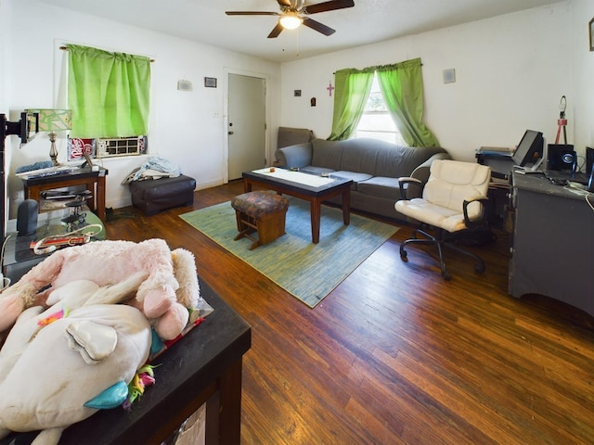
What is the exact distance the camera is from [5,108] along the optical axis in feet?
6.74

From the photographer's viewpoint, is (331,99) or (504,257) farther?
(331,99)

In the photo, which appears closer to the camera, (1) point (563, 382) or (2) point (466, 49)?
(1) point (563, 382)

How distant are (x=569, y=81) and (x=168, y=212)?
4.70 meters

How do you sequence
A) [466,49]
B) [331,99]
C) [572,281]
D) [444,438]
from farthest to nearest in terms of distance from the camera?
1. [331,99]
2. [466,49]
3. [572,281]
4. [444,438]

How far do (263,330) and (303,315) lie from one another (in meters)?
0.28

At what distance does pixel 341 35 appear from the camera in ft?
12.3

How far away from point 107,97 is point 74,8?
0.90 meters

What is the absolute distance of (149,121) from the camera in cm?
390

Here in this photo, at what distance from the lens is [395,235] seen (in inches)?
120

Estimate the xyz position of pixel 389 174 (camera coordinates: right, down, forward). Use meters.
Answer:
(1.29, -0.67, 3.89)

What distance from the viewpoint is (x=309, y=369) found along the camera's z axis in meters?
1.43

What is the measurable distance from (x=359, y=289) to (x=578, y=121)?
2.61 metres

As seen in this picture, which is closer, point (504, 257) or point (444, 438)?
point (444, 438)

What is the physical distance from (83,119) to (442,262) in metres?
4.16

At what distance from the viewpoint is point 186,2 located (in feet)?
9.30

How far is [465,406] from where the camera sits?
4.08 ft

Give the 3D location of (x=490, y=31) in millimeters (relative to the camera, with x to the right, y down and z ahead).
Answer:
(2213, -2181, 3182)

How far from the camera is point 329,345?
158 centimetres

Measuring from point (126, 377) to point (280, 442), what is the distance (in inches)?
37.2

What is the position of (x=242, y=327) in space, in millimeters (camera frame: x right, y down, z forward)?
(-120, 233, 615)

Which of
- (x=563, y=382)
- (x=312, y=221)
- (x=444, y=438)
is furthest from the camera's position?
(x=312, y=221)

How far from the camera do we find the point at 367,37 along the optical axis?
12.6 ft
